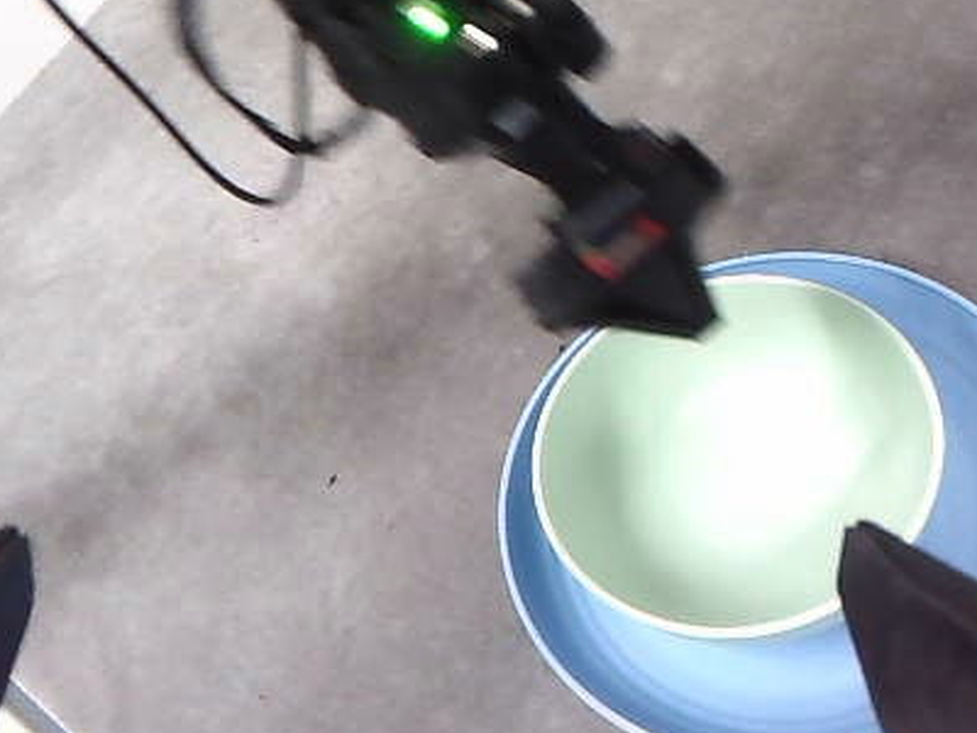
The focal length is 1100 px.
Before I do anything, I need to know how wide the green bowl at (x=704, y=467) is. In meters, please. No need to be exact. It's about 0.13 m across.
